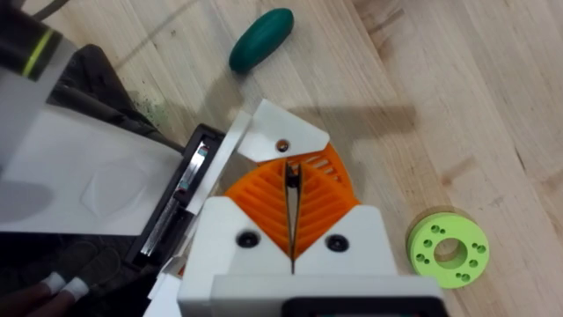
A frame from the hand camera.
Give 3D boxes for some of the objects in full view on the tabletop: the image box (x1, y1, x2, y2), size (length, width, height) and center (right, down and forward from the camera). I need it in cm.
1. lime green ring: [406, 212, 489, 289], [9.0, 7.8, 1.9], [18.7, 10.1, 36.6] cm

